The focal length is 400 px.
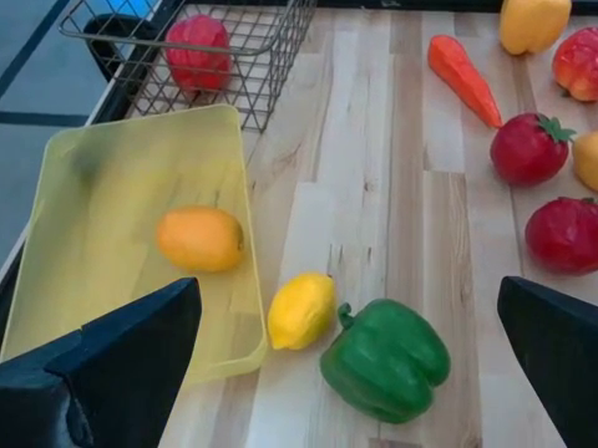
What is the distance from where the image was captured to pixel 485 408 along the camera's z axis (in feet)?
0.991

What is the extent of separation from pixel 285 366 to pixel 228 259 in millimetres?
103

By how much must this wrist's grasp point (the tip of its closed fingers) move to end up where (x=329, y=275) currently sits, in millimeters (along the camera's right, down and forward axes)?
(14, 27, 262)

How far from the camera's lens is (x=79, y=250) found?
0.401 metres

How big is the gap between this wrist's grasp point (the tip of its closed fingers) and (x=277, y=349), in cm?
24.7

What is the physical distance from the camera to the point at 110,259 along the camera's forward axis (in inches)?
15.64

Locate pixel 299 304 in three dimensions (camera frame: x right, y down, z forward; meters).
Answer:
(0.001, 0.062, 0.312)

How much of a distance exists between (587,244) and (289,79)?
0.377 meters

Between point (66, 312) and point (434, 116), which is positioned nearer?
point (66, 312)

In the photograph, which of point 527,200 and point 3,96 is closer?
point 527,200

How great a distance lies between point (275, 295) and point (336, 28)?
41.8cm

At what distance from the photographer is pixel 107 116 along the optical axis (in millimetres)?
484

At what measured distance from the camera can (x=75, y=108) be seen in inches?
70.79

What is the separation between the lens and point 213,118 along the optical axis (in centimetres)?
41.3

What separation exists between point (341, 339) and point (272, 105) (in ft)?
1.045

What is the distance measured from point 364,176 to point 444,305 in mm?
157

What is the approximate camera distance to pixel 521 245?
0.370 m

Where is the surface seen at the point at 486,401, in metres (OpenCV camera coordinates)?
(0.146, 0.138, 0.304)

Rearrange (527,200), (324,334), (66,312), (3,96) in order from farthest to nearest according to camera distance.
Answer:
(3,96) > (527,200) > (66,312) > (324,334)

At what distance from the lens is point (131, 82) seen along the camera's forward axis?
522 mm

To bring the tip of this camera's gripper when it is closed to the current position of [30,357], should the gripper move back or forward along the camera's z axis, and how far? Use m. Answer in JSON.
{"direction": "back", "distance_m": 0.043}

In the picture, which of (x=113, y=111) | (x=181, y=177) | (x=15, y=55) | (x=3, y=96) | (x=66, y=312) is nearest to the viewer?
(x=66, y=312)

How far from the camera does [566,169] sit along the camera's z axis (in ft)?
1.343

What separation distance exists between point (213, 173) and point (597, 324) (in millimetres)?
406

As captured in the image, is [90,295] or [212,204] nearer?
[90,295]

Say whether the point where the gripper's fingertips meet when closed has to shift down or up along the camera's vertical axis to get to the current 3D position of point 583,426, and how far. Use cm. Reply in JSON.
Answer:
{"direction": "down", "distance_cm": 1.9}

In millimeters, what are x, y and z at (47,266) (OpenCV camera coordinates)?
(-221, 38, 360)
